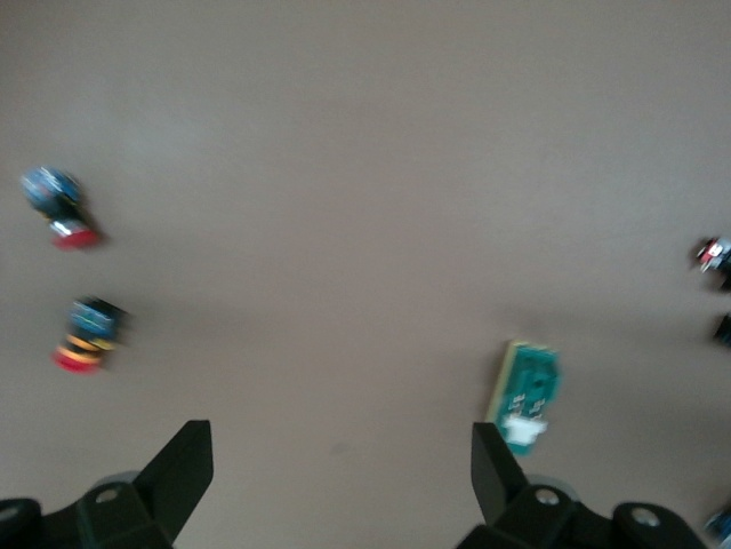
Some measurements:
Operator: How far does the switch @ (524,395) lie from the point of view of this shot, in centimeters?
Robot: 45.4
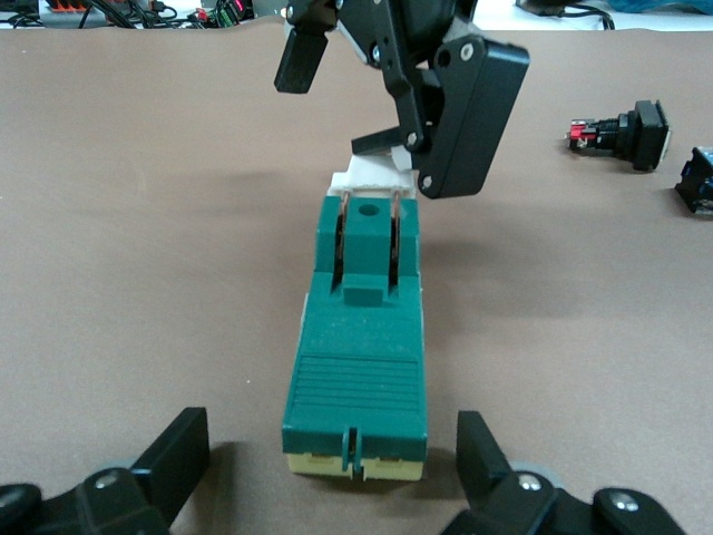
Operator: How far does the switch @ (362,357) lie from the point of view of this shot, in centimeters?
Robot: 14.4
